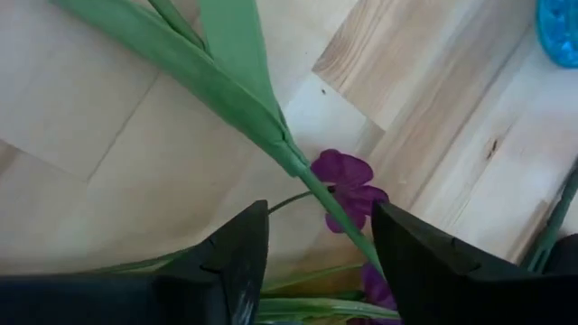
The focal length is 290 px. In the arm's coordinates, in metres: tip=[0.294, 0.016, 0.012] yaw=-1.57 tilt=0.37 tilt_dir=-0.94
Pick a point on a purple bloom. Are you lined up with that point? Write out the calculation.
Purple bloom: at (348, 184)
Spot straight below the gripper: (304, 200)
Gap right in the image ≈ 0.019 m
Gap up in the image ≈ 0.007 m
Image right, in the arm's axes = (cos(yaw), sin(yaw)) = (cos(-1.57), sin(-1.57)) = (0.001, -1.000)
Image up, in the arm's axes = (-sin(yaw), cos(yaw)) = (1.000, 0.001)
Move = gap right * image right + gap up * image up = 0.019 * (0.001, -1.000) + 0.007 * (1.000, 0.001) = (0.007, -0.019) m
New position = tip + move = (0.294, 0.016) + (0.007, -0.019) = (0.301, -0.003) m
Distance to move = sqrt(0.007^2 + (-0.019)^2) = 0.02025 m
Lined up (within 0.02 m)? 0.02025 >= 0.02, so no
